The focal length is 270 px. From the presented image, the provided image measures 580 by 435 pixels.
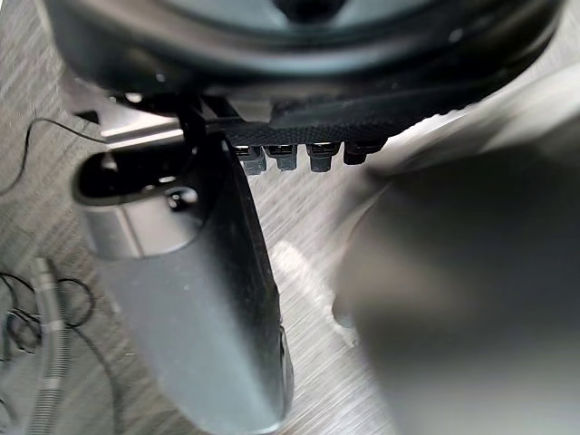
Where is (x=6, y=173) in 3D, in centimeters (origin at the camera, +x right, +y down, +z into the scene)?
(-72.3, -12.2, 67.3)

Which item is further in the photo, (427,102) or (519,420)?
(519,420)

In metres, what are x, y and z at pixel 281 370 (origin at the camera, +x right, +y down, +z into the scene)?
(-0.004, 0.041, 0.076)

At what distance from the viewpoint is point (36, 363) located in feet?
2.373

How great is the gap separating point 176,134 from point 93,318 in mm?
854

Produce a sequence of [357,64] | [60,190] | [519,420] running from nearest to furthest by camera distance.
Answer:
[357,64], [519,420], [60,190]

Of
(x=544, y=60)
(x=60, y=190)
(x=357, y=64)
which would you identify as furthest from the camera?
(x=60, y=190)

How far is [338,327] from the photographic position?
0.638 metres

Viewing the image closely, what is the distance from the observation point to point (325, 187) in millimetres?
591

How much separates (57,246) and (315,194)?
660 mm

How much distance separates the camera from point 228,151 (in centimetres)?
6.1

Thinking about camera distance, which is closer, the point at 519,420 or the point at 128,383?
the point at 519,420

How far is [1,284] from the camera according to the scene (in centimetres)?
70.7

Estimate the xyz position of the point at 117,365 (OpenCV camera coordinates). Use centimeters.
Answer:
(-46.2, 37.4, 71.1)

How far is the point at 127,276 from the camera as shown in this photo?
4.7 centimetres

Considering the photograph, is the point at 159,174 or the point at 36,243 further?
the point at 36,243

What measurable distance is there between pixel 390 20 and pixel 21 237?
3.179 feet

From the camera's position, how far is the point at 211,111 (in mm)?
63

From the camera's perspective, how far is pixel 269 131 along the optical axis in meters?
0.082

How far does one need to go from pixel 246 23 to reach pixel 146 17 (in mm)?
14

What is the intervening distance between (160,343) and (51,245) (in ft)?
2.832

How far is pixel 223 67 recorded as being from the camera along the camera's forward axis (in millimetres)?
45

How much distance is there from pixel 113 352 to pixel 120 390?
0.107 m
